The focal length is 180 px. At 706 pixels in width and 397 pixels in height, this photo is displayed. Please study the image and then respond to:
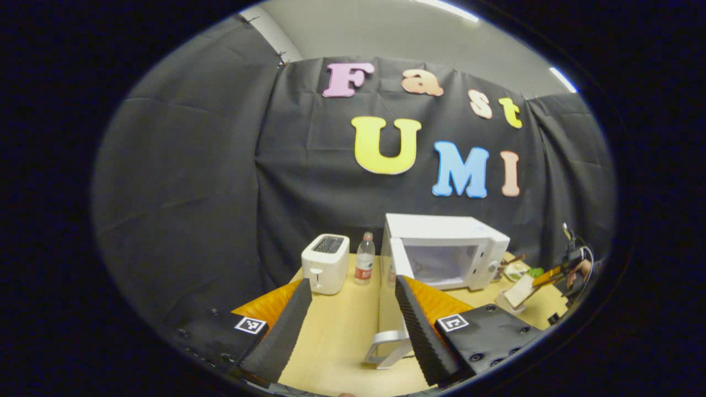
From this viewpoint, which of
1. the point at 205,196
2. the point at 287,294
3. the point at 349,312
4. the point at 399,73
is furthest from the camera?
the point at 399,73

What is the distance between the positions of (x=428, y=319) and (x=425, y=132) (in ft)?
3.11

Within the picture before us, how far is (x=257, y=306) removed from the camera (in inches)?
3.49

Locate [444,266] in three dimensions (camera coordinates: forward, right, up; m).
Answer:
(0.619, 0.383, -0.309)

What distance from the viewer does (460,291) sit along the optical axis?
51.2 centimetres

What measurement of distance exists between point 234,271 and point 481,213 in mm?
1380

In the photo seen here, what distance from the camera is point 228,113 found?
0.55m

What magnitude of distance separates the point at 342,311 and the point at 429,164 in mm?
826

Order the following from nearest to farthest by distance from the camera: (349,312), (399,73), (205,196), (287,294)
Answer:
(287,294)
(349,312)
(205,196)
(399,73)

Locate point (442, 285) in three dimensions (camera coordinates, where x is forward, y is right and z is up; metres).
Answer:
(0.533, 0.338, -0.362)

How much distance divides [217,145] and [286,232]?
2.031 feet

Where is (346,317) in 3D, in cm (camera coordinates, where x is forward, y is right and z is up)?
(42.5, -2.0, -39.7)

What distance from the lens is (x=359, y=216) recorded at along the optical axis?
82.7 centimetres

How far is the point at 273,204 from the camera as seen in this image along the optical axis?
86.0 cm

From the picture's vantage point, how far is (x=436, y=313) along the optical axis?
0.267ft

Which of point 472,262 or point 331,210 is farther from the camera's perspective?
point 331,210

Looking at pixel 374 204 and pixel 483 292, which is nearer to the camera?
pixel 483 292

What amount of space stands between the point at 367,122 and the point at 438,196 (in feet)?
1.85

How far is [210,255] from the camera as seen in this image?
21.54 inches

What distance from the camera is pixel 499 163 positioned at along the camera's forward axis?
0.78 meters

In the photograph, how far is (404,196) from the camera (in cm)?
83.3

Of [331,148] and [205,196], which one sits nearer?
[205,196]

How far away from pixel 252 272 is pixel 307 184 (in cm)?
64.0
